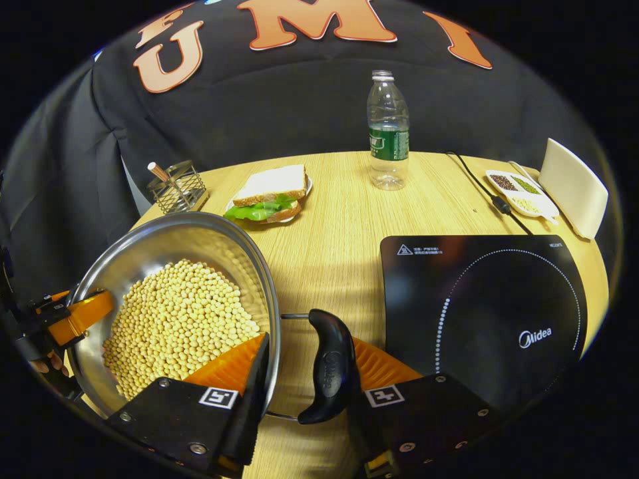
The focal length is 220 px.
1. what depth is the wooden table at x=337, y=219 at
302 mm.
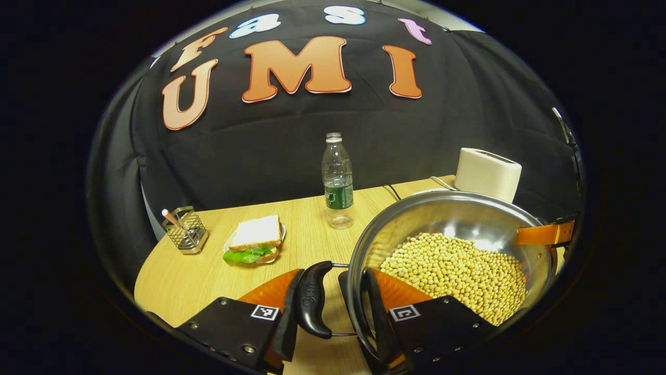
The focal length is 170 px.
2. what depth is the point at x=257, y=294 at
79 mm.
